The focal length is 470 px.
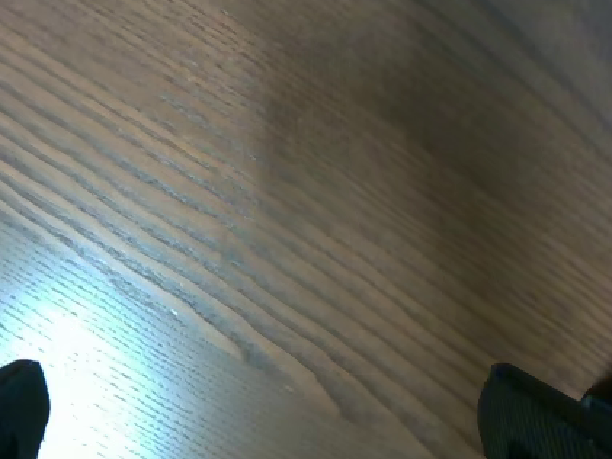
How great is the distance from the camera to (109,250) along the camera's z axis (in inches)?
8.83

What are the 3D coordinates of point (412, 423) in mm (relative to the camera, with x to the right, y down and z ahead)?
(56, 105, 263)

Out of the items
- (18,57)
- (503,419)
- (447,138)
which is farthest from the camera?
(447,138)

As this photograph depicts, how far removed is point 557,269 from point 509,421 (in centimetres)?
20.7

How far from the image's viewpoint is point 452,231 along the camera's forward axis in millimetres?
256

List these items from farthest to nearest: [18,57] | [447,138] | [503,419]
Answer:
[447,138] → [18,57] → [503,419]

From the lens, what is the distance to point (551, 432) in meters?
0.08

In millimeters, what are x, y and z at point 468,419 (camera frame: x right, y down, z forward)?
(88, 104, 269)

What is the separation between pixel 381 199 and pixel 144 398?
0.16 metres

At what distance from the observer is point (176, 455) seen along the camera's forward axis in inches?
9.48

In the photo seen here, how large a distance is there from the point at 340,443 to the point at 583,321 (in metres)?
0.15

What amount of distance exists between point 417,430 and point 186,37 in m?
0.24

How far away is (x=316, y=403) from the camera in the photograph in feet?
0.83

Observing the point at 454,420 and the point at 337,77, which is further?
the point at 454,420

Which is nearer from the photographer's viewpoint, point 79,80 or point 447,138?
point 79,80

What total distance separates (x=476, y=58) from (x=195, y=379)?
0.22 meters

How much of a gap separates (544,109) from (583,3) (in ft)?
0.19

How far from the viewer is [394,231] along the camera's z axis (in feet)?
0.82

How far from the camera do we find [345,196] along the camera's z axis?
24.4 cm

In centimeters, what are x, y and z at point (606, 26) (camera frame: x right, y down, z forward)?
(15.8, -10.7, 26.2)

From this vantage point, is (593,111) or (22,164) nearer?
(22,164)

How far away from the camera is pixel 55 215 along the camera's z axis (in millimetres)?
218

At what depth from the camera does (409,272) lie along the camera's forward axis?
25.4 centimetres
